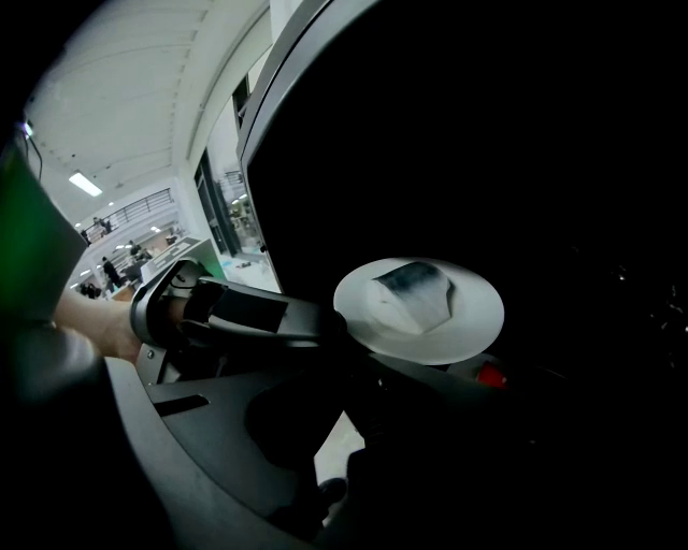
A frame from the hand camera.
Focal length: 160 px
So how far is the spot at pixel (235,232) from the spot at pixel (227,144)?
A: 59.8 centimeters
B: 125.2 centimeters
C: 41.3 centimeters
D: 86.5 centimeters
B
The spot at pixel (220,162) is it farther from camera than the spot at pixel (227,315)?
A: Yes
B: No
A
What's the as-the-crow-flies distance from the spot at pixel (251,194) to the spot at pixel (298,346)?
A: 24.7 centimeters
B: 46.1 centimeters
C: 13.3 centimeters
C
How far away does the spot at pixel (298,346) sit from the point where this was shot?
A: 2.3 centimeters
B: 4.2 centimeters
C: 7.7 centimeters
C
Between the spot at pixel (235,232) and the spot at pixel (227,144), which is at greater depth?
A: the spot at pixel (227,144)
B: the spot at pixel (235,232)
B
The spot at pixel (251,194) is how far from the camera?
A: 6.1 centimeters
B: 24.8 centimeters
C: 12.3 centimeters
C
